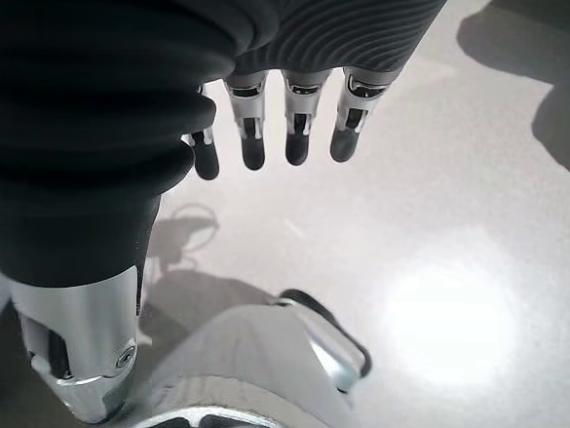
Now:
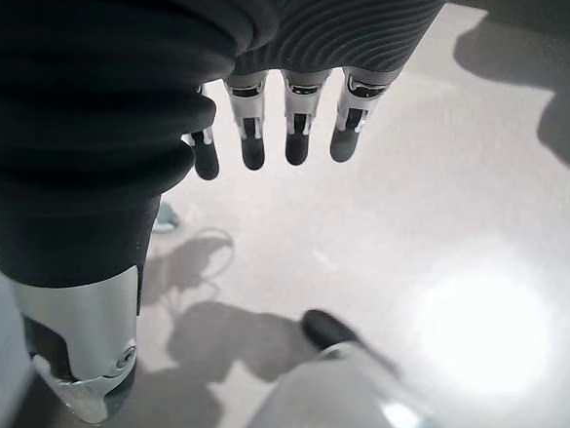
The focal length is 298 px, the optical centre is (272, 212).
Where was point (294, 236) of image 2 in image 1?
[279, 214]
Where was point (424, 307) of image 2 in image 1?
[403, 292]
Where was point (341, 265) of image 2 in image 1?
[324, 246]
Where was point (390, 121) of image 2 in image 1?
[386, 102]
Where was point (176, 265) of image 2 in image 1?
[155, 236]
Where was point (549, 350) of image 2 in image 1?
[520, 341]
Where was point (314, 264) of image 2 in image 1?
[297, 244]
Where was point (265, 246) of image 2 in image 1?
[249, 222]
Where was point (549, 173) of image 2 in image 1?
[538, 167]
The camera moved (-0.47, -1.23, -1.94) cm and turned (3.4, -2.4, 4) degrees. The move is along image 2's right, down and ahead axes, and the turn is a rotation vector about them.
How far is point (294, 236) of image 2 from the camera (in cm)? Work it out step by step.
Match in image 1: (279, 214)
Lens distortion: small
Corrected for the turn = (279, 214) rotated by (-3.4, 2.4, -4) degrees = (292, 231)
Shift in y = 231 − 236 = -5 px, too small to triangulate
Depth by eye ≈ 65.3 cm
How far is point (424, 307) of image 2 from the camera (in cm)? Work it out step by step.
Match in image 1: (403, 292)
Lens distortion: small
Corrected for the turn = (403, 292) rotated by (-3.4, 2.4, -4) degrees = (427, 303)
Shift in y = 303 − 307 = -4 px, too small to triangulate
Depth by eye ≈ 55.8 cm
